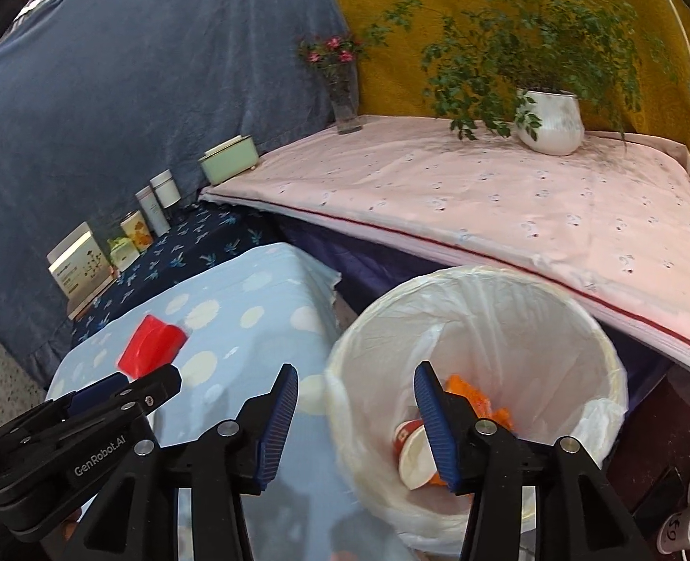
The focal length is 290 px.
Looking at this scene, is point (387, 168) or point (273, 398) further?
point (387, 168)

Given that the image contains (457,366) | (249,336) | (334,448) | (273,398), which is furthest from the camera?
(457,366)

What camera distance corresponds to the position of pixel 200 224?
0.852 meters

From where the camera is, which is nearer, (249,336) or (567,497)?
(567,497)

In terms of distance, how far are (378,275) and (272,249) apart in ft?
1.022

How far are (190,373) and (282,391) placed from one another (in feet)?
0.872

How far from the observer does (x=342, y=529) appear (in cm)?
14.5

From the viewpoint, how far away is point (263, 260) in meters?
0.462

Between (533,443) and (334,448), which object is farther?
(334,448)

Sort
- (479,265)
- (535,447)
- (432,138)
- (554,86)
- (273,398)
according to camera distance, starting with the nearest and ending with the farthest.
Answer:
(535,447), (273,398), (479,265), (554,86), (432,138)

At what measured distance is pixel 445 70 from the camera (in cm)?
48.3

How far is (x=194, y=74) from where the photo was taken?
2.498 feet

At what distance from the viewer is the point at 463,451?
6.7 cm

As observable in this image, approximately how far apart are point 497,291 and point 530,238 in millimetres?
71

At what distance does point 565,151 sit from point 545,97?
4.73 inches

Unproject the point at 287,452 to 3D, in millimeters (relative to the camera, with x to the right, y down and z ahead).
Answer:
(-47, 135, 203)

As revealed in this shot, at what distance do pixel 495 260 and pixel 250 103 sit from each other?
3.496 feet

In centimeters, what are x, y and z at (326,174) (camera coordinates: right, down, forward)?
(-4.2, -23.3, 62.4)

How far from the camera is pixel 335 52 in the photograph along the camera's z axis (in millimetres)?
807

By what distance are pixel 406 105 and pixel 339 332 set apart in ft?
3.171

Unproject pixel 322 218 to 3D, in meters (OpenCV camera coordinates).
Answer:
(-0.036, -0.099, 0.469)

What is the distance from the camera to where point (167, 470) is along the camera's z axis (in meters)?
0.059

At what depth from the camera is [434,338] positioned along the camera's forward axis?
0.331m
